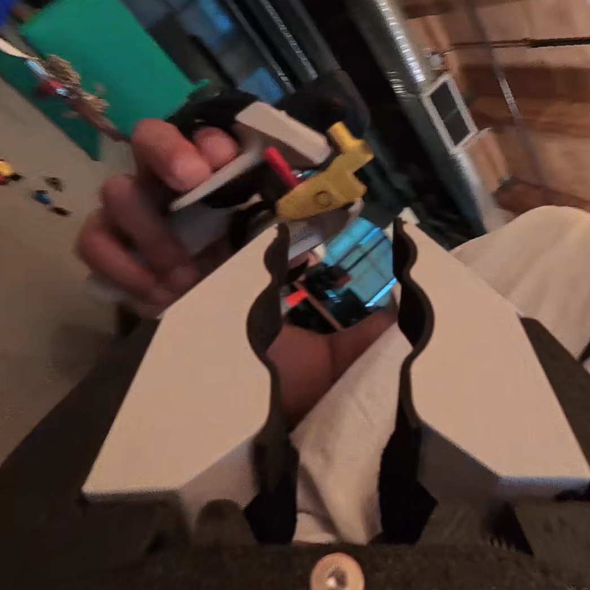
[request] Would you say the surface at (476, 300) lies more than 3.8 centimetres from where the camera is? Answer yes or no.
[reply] Yes.
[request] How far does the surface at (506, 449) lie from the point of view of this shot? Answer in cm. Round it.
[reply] Its depth is about 7 centimetres.
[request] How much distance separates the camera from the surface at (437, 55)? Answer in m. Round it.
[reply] Its depth is about 4.19 metres.
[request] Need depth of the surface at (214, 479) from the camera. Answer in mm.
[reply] Approximately 69 millimetres.
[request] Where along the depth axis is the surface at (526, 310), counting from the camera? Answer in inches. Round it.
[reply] Estimated at 13 inches.
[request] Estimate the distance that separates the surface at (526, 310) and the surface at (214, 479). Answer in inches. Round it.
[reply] Roughly 13 inches.
